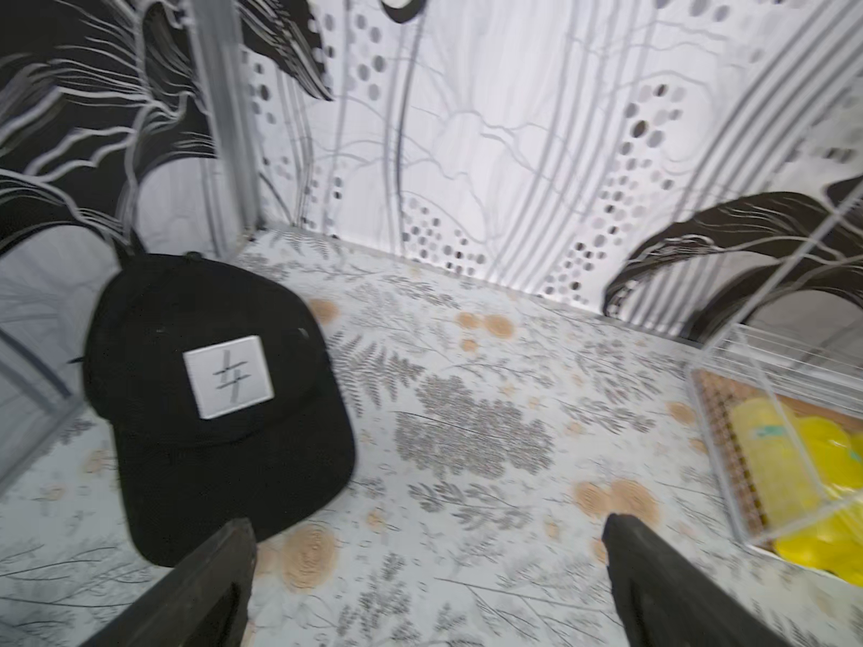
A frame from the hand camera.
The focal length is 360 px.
How much farther forward along the approach axis is the black cap than the fingertips? Report lengths in millimeters.
About 165 mm
Camera view: the black cap left or right of the gripper?
Left
